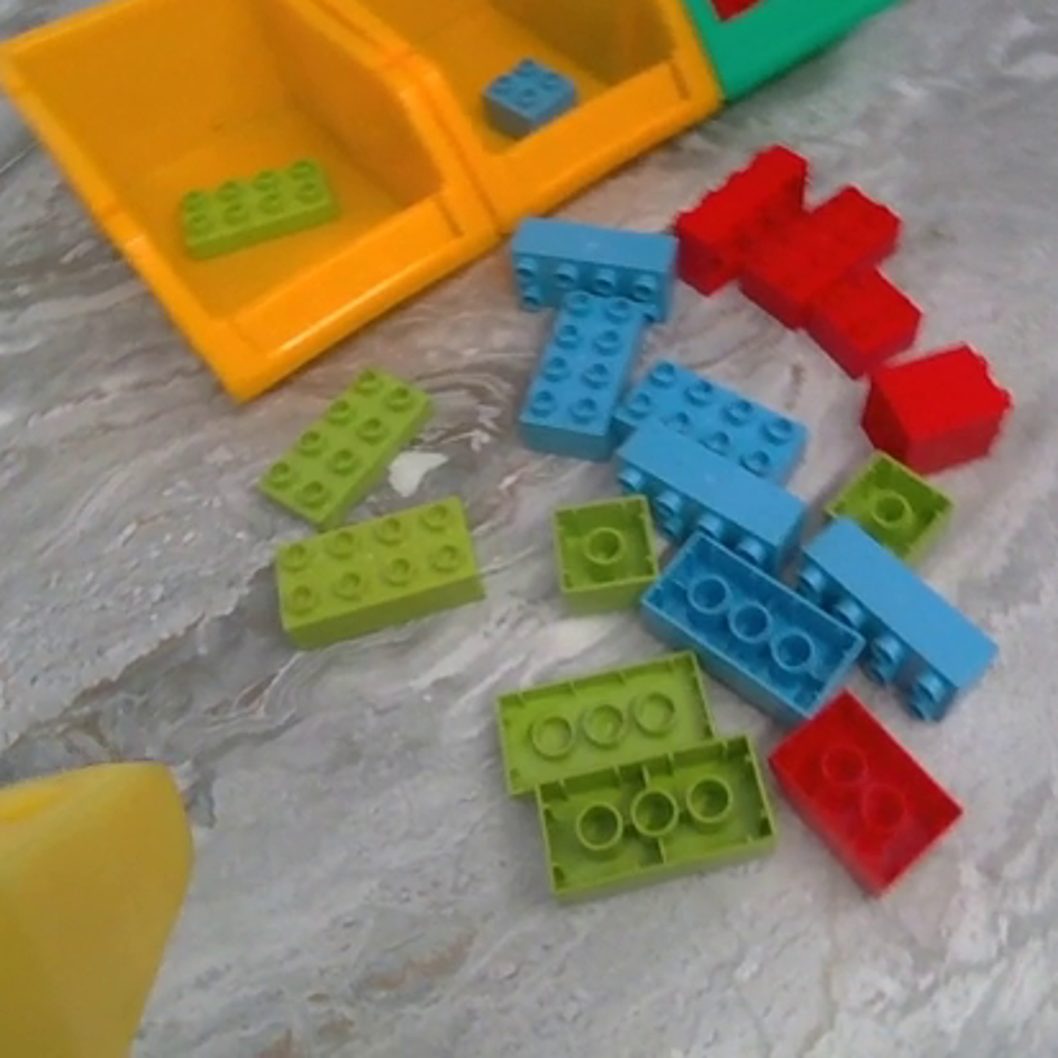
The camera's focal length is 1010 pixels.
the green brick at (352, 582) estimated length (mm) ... 63
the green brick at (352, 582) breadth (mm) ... 35
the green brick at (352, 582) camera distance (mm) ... 327
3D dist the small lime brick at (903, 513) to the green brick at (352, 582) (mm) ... 183
